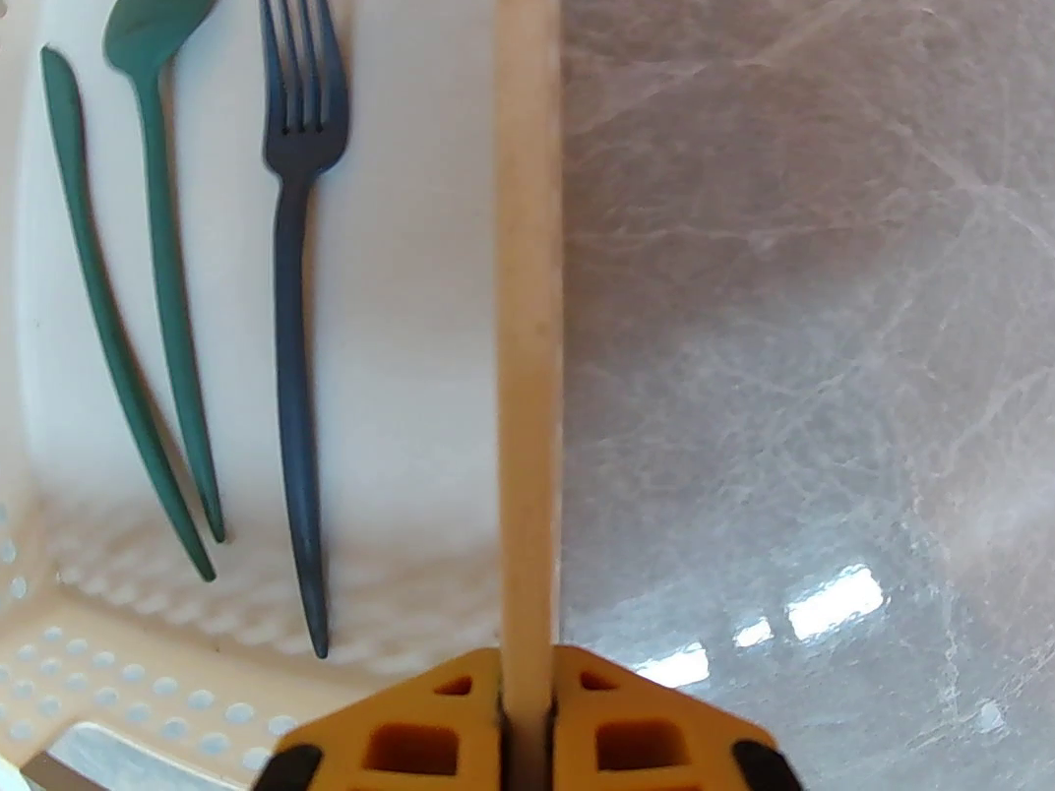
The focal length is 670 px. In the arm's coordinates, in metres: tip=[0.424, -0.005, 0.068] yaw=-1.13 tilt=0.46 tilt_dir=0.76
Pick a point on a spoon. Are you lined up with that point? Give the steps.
Spoon: at (163, 177)
Going straight down, the gripper lands at: (564, 519)
Gap right in the picture ≈ -0.110 m
Gap up in the picture ≈ 0.088 m
Picture right, in the arm's axes = (cos(yaw), sin(yaw)) = (cos(-1.13), sin(-1.13)) = (0.427, -0.904)
Picture up, in the arm's axes = (-sin(yaw), cos(yaw)) = (0.904, 0.427)
Move = gap right · picture right + gap up · picture up = -0.110 · (0.427, -0.904) + 0.088 · (0.904, 0.427) = (0.033, 0.137) m
New position = tip + move = (0.424, -0.005) + (0.033, 0.137) = (0.457, 0.132) m
Length of the move = √(0.033² + 0.137²) = 0.141 m
Lined up (within 0.02 m)? 0.141 ≥ 0.02, so no
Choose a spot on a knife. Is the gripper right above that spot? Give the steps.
Knife: at (102, 314)
Going straight down, the gripper lands at: (564, 519)
Gap right in the picture ≈ -0.135 m
Gap up in the picture ≈ 0.051 m
Picture right, in the arm's axes = (cos(yaw), sin(yaw)) = (cos(-1.13), sin(-1.13)) = (0.427, -0.904)
Picture up, in the arm's axes = (-sin(yaw), cos(yaw)) = (0.904, 0.427)
Move = gap right · picture right + gap up · picture up = -0.135 · (0.427, -0.904) + 0.051 · (0.904, 0.427) = (-0.012, 0.144) m
New position = tip + move = (0.424, -0.005) + (-0.012, 0.144) = (0.412, 0.139) m
Length of the move = √((-0.012)² + 0.144²) = 0.144 m
Lined up (within 0.02 m)? 0.144 ≥ 0.02, so no
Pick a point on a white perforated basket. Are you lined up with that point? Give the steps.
White perforated basket: at (424, 177)
Going straight down, the gripper lands at: (564, 519)
Gap right in the picture ≈ -0.031 m
Gap up in the picture ≈ 0.081 m
Picture right, in the arm's axes = (cos(yaw), sin(yaw)) = (cos(-1.13), sin(-1.13)) = (0.427, -0.904)
Picture up, in the arm's axes = (-sin(yaw), cos(yaw)) = (0.904, 0.427)
Move = gap right · picture right + gap up · picture up = -0.031 · (0.427, -0.904) + 0.081 · (0.904, 0.427) = (0.060, 0.063) m
New position = tip + move = (0.424, -0.005) + (0.060, 0.063) = (0.484, 0.058) m
Length of the move = √(0.060² + 0.063²) = 0.087 m
Lined up (within 0.02 m)? 0.087 ≥ 0.02, so no
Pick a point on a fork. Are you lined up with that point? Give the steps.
Fork: at (298, 256)
Going straight down, the gripper lands at: (564, 519)
Gap right in the picture ≈ -0.064 m
Gap up in the picture ≈ 0.063 m
Picture right, in the arm's axes = (cos(yaw), sin(yaw)) = (cos(-1.13), sin(-1.13)) = (0.427, -0.904)
Picture up, in the arm's axes = (-sin(yaw), cos(yaw)) = (0.904, 0.427)
Move = gap right · picture right + gap up · picture up = -0.064 · (0.427, -0.904) + 0.063 · (0.904, 0.427) = (0.030, 0.085) m
New position = tip + move = (0.424, -0.005) + (0.030, 0.085) = (0.454, 0.080) m
Length of the move = √(0.030² + 0.085²) = 0.090 m
Lined up (within 0.02 m)? 0.090 ≥ 0.02, so no
